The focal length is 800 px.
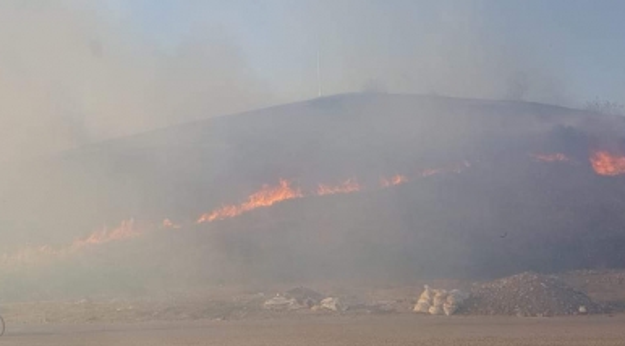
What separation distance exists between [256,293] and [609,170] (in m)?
29.5

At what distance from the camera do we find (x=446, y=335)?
21514 millimetres

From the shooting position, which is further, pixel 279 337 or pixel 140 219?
pixel 140 219

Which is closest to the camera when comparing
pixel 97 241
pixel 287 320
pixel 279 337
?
pixel 279 337

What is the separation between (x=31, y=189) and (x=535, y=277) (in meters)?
34.5

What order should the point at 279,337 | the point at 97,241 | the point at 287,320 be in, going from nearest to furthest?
1. the point at 279,337
2. the point at 287,320
3. the point at 97,241

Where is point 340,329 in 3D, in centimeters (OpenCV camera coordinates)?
(80, 451, 2350)

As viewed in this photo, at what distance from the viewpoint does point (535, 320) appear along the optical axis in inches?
998

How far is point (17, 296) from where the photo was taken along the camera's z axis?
40221 millimetres

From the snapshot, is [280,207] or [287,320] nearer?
[287,320]

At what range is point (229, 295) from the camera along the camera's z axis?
35.1 meters

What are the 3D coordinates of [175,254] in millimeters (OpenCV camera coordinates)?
(-7413, 4421, 43375)

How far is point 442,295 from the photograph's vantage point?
28.7m

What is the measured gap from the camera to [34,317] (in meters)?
30.2

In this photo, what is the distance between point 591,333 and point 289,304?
12.0m

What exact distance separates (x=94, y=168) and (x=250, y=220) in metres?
12.5

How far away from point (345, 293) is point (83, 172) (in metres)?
24.0

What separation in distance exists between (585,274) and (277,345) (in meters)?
24.6

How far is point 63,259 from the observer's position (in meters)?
43.9

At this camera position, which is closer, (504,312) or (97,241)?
(504,312)

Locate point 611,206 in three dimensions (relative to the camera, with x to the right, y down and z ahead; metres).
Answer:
(17.78, 1.95, 49.06)

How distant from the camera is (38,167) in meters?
54.2

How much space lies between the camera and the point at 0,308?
3479 cm
